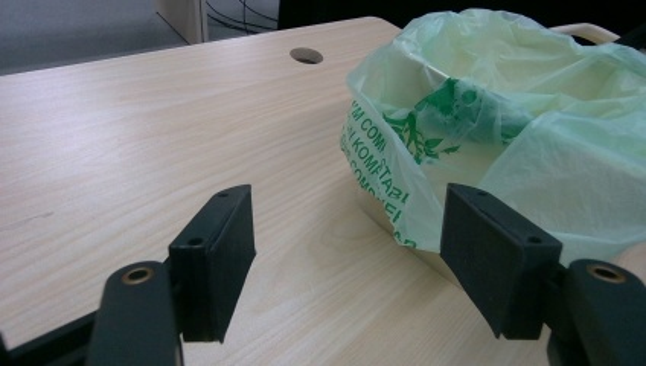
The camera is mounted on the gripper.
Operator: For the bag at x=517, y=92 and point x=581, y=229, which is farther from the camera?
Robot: bag at x=517, y=92
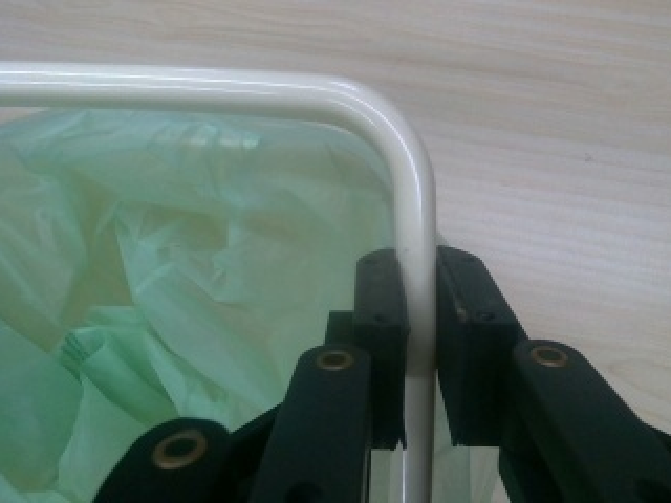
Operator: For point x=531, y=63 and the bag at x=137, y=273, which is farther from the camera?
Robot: point x=531, y=63
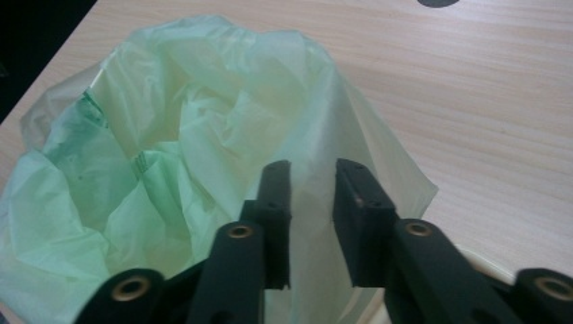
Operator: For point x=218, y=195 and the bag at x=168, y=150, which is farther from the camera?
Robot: bag at x=168, y=150
